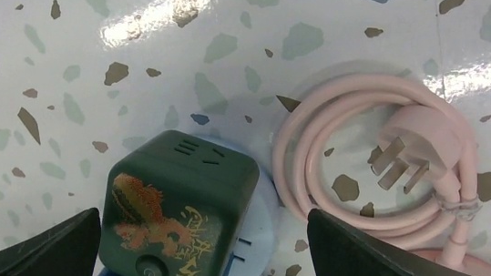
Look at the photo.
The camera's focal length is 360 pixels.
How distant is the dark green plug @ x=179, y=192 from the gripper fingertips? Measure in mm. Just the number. 19
